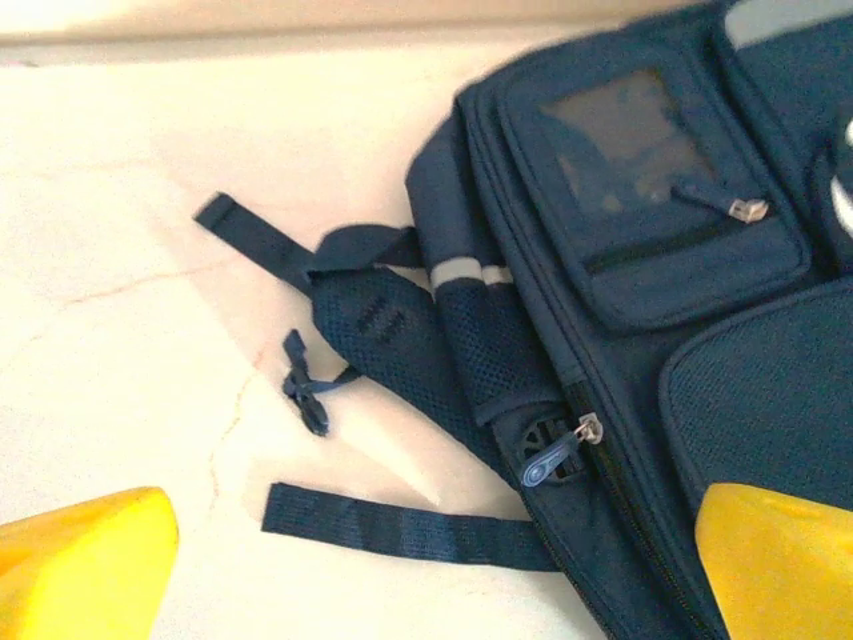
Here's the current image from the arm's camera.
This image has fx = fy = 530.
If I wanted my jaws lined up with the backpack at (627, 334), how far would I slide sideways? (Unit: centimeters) 9.0 to the right
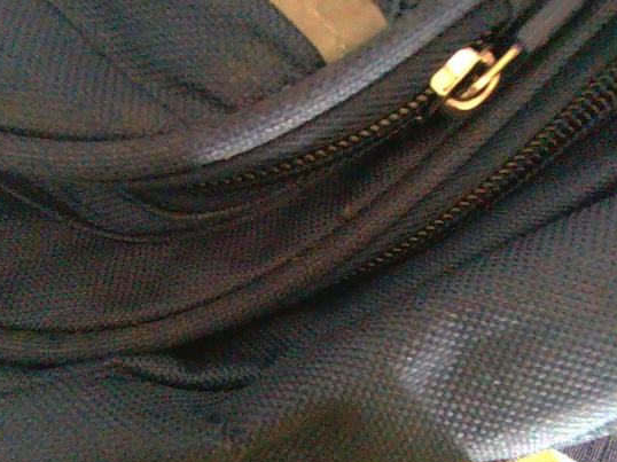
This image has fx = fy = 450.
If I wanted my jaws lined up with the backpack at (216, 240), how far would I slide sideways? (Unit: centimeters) 1.1 to the left
